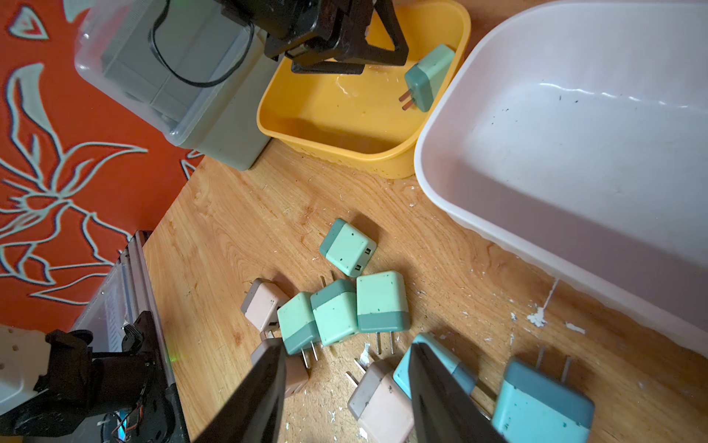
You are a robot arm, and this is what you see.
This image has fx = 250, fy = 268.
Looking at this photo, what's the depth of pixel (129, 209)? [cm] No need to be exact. Somewhere near 53 cm.
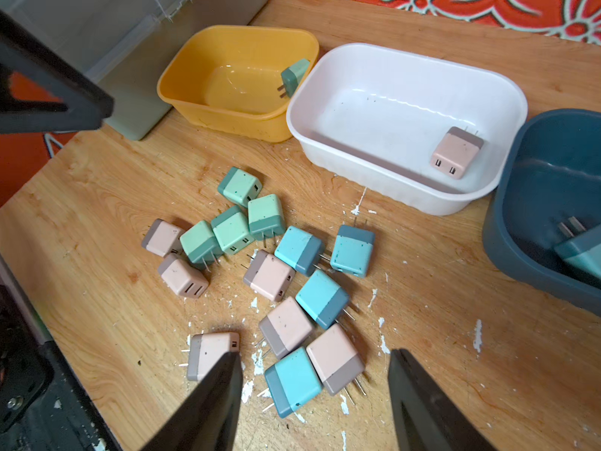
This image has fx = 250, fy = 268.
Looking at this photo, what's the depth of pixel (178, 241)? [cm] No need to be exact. Somewhere near 34 cm.
